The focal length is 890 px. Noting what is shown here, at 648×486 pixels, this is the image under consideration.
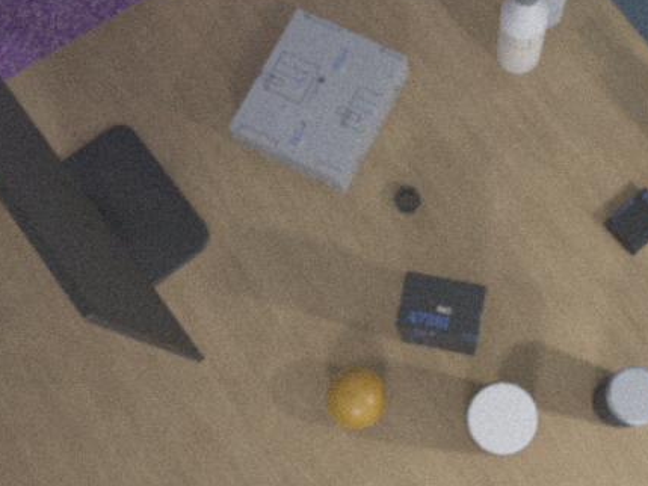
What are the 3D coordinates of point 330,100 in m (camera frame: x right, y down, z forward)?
(0.008, -0.186, 1.167)

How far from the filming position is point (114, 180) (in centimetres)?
124.0

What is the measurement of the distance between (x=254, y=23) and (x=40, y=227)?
0.599 m

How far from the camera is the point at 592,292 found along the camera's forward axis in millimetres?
1122

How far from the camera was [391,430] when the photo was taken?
1.120 metres

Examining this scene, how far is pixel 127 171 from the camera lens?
124.0 cm

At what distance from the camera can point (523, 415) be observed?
978mm

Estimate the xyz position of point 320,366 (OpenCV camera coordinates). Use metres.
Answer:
(-0.002, 0.156, 1.152)

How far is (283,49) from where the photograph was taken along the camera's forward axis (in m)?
1.193

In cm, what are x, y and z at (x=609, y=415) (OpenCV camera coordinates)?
(32.9, 20.1, 100.4)

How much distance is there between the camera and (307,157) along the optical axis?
1.153 m

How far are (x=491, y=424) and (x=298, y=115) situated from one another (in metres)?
0.467

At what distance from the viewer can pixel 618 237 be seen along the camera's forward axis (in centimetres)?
111.9

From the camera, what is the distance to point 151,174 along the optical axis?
1.234 meters
